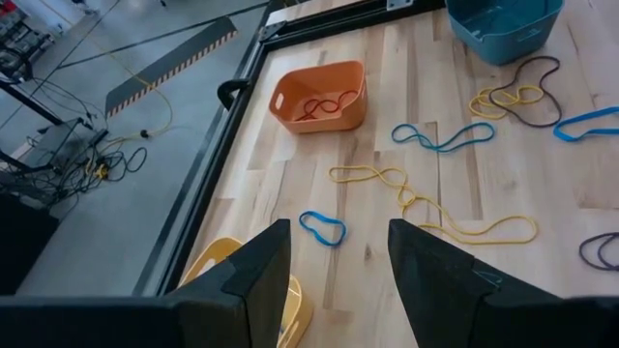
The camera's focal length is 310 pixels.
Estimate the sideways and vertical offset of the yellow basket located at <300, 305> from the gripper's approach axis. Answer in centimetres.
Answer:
Left: 2.3 cm and down: 17.4 cm
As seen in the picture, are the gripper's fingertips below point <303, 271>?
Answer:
No
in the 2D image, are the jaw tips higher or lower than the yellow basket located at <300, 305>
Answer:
Higher
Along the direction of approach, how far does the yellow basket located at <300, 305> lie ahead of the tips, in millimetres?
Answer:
154 mm
